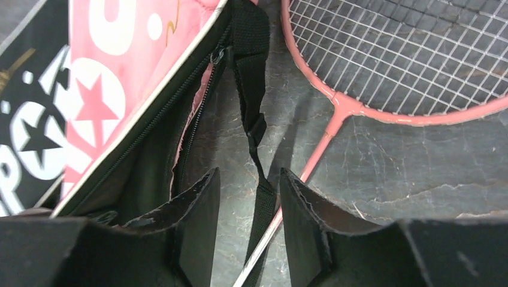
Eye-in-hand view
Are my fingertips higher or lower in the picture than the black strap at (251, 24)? lower
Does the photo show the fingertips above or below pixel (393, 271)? above
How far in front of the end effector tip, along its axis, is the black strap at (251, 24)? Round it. 6 cm
